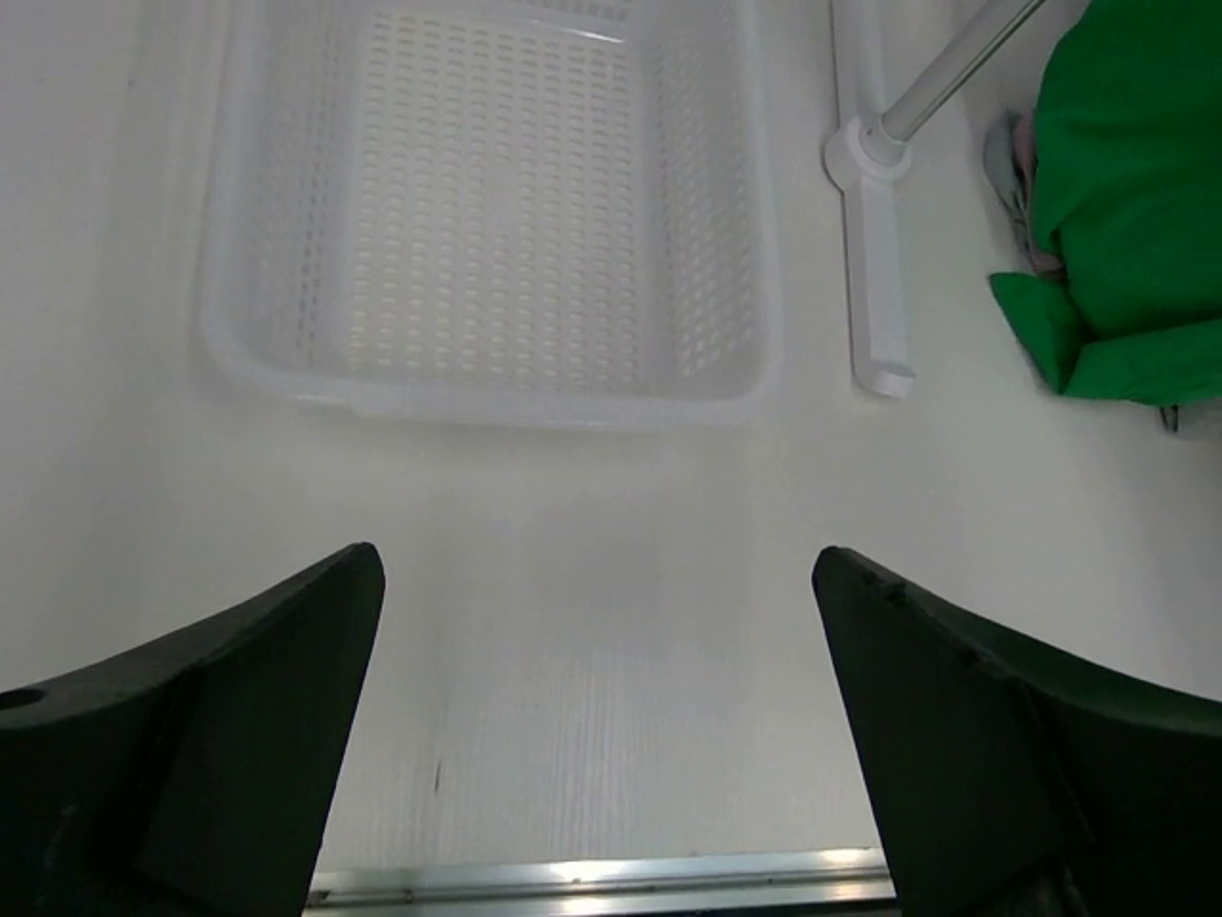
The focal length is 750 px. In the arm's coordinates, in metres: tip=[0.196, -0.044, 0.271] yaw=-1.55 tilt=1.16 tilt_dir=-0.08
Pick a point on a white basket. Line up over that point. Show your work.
White basket: pixel (489, 211)
Spot straight below the gripper: (488, 633)
Gap right in the picture ≈ -0.016 m
Gap up in the picture ≈ 0.251 m
Picture right, in the arm's axes = (cos(yaw), sin(yaw)) = (cos(-1.55), sin(-1.55)) = (0.021, -1.000)
Picture up, in the arm's axes = (-sin(yaw), cos(yaw)) = (1.000, 0.021)
Move = gap right × picture right + gap up × picture up = -0.016 × (0.021, -1.000) + 0.251 × (1.000, 0.021) = (0.251, 0.021) m
New position = tip + move = (0.196, -0.044) + (0.251, 0.021) = (0.447, -0.023) m
Distance to move = √(0.251² + 0.021²) = 0.252 m
Already lined up (within 0.02 m)? 0.252 ≥ 0.02, so no
